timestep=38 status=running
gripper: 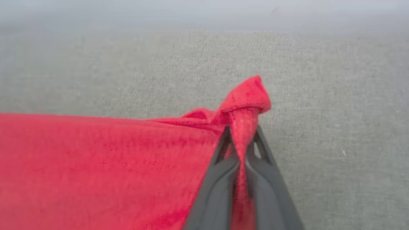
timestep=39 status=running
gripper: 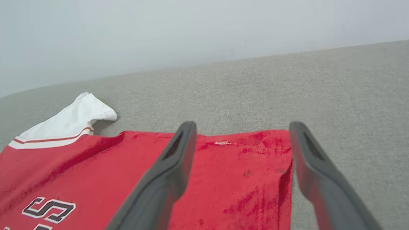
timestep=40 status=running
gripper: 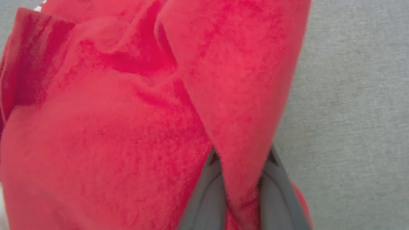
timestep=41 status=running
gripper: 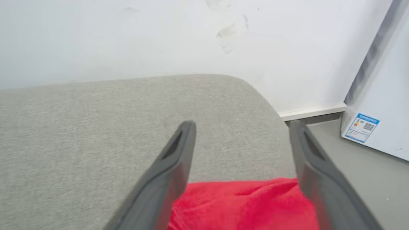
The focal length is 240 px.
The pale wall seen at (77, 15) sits 48.5 cm from the camera.
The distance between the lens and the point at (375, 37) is 69.3 cm.
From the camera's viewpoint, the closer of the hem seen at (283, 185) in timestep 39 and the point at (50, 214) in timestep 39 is the hem seen at (283, 185) in timestep 39.
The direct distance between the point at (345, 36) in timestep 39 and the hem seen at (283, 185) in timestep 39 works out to 48.1 cm.
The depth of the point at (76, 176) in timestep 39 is 30.8 cm.
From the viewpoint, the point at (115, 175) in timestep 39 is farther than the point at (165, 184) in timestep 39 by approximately 21.2 cm.
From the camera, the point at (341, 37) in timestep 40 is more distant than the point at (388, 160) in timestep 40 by 2.4 cm.
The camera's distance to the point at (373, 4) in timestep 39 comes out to 46.8 cm.
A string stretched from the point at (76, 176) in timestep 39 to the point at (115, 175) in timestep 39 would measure 5.5 cm.
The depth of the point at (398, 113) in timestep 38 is 18.4 cm.
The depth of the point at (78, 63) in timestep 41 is 54.1 cm.
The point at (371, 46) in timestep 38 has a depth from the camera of 22.6 cm.
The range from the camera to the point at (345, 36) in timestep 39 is 52.4 cm.
